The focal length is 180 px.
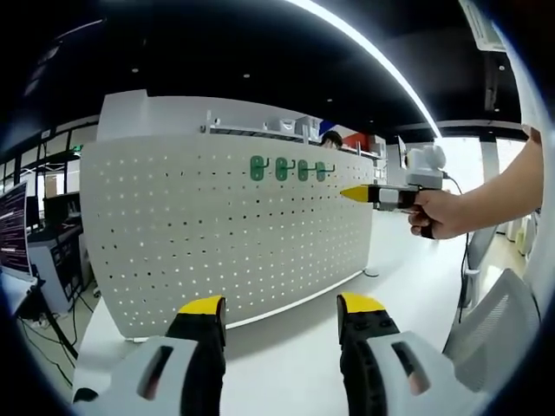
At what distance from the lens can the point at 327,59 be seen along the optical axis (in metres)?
1.871

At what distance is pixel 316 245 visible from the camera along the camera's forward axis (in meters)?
0.415

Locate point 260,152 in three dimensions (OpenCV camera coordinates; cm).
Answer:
(-3.5, -10.5, 31.4)

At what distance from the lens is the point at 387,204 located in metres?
0.278

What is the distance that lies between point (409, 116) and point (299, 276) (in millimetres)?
5005

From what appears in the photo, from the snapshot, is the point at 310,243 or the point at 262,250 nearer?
the point at 262,250

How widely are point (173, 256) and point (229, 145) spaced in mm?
205

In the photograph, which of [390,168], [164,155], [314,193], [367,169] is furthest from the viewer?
[390,168]

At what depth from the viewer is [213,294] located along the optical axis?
0.297 meters

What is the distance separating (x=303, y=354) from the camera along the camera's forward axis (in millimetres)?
250

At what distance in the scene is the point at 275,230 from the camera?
35.1 cm

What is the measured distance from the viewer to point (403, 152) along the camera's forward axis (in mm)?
1773

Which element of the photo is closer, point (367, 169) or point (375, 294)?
point (375, 294)

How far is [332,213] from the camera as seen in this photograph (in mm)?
432

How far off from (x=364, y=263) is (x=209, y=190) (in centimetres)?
53.4

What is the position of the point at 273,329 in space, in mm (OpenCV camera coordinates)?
(-14, 241, 322)

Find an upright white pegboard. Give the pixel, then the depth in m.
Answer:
(217, 229), 0.290 m

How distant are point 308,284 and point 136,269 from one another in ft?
1.221

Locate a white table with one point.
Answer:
(286, 364)
